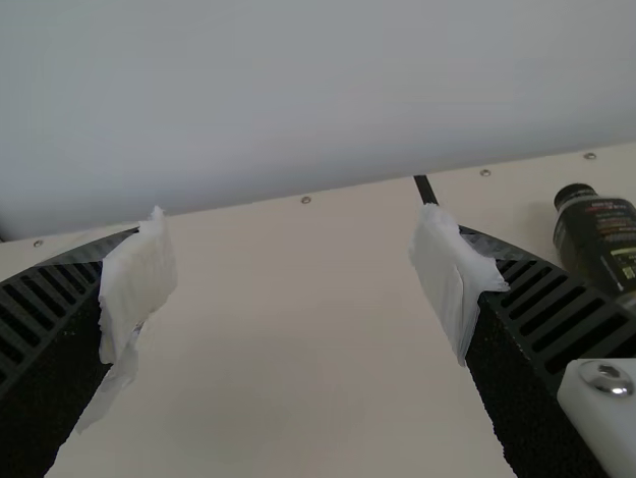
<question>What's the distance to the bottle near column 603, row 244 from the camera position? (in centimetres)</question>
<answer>about 34.7cm</answer>
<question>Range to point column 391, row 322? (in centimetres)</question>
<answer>about 40.6cm</answer>
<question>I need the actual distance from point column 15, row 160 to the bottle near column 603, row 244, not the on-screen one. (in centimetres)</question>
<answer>about 76.3cm</answer>
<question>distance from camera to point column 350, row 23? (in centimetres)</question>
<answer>about 49.6cm</answer>
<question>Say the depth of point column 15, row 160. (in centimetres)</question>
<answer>about 59.9cm</answer>
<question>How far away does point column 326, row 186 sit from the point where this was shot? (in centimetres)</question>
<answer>about 63.5cm</answer>
